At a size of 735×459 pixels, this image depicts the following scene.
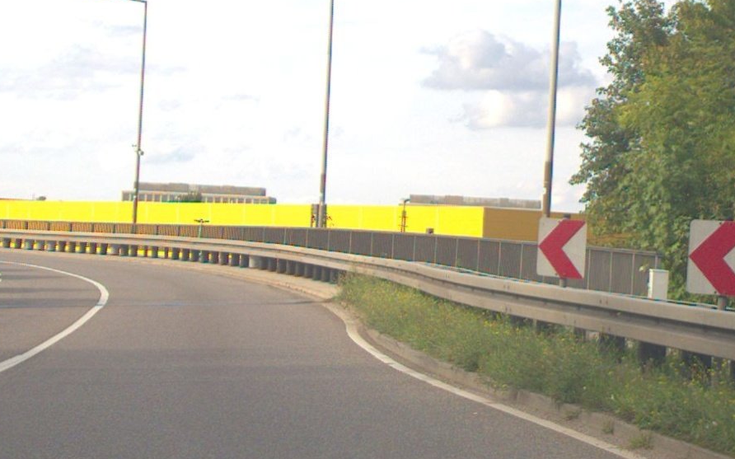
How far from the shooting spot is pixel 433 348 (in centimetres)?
2788

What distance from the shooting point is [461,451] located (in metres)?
17.5

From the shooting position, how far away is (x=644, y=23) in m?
51.0

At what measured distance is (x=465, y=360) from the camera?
84.3ft

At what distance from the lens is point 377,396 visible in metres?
22.4

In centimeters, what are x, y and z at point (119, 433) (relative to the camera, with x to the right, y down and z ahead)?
(-164, 134, 1864)

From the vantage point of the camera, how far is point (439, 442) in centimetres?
1813

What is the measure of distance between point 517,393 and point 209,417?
335 centimetres

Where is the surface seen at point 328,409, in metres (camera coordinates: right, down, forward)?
(-0.29, 1.33, 20.98)

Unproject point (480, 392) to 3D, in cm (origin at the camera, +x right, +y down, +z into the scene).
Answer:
(92, 131, 2289)

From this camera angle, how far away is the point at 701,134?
119 feet

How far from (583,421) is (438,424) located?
1.03m

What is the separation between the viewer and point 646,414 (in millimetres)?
18809

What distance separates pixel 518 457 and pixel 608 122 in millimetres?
32558

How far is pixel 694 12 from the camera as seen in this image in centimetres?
5245
